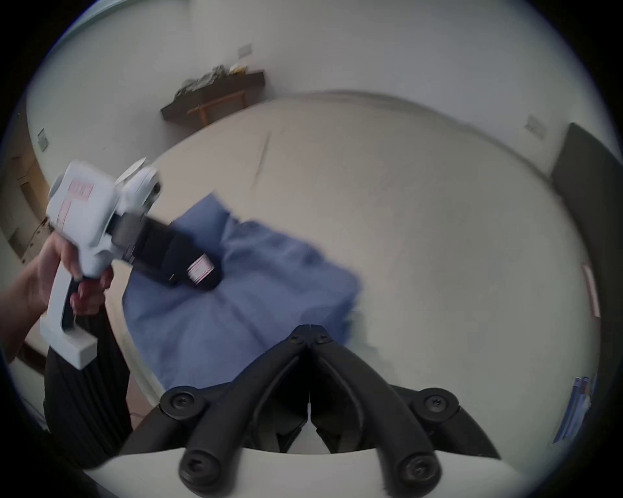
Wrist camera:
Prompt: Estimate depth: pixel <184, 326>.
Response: 156 millimeters.

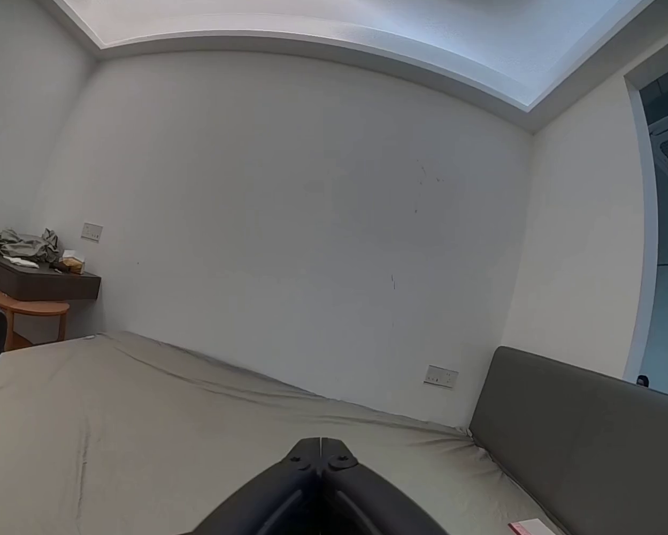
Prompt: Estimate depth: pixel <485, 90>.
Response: 1478 millimeters.

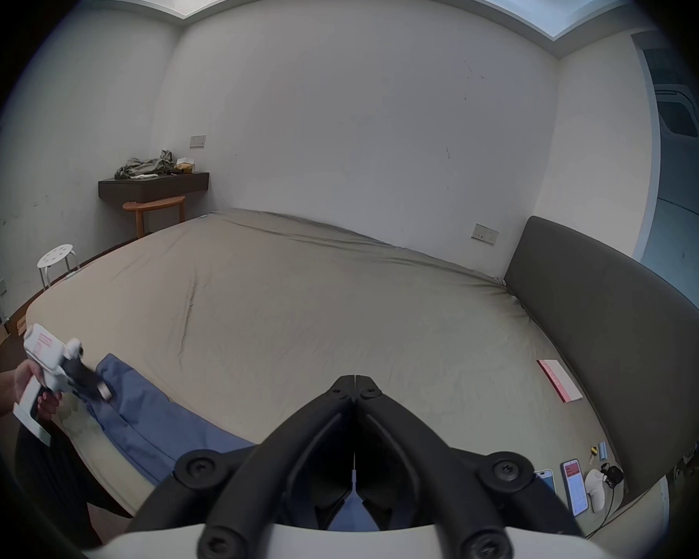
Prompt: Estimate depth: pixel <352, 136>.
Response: 1147 millimeters.

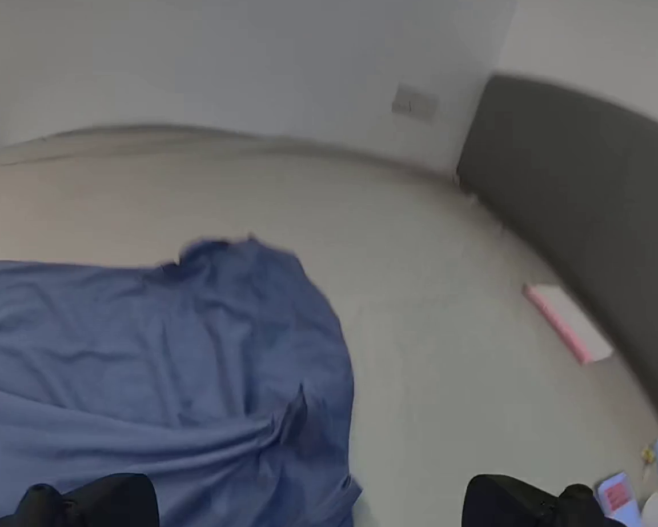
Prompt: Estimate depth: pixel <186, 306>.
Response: 361 millimeters.

